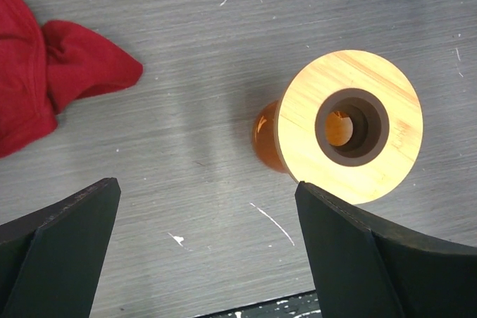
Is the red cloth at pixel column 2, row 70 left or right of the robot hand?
left
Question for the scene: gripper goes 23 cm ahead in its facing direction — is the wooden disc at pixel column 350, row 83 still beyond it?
no
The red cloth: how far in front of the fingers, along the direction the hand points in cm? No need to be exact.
17
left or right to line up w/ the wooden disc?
right
